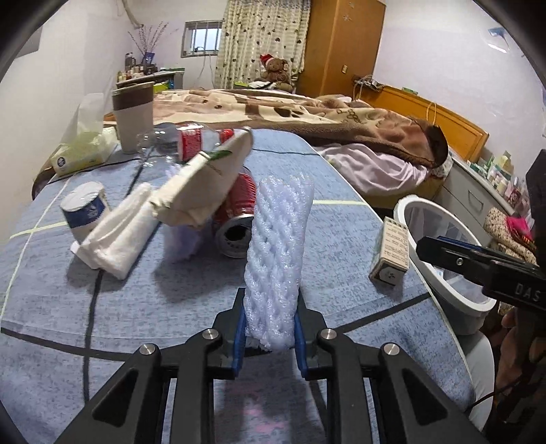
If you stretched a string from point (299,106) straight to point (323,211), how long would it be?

0.92 m

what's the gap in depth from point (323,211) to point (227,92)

1.00 m

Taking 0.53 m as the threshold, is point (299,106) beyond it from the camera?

yes

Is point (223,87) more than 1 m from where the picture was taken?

yes

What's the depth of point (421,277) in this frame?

0.19 m

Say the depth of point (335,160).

0.58 m

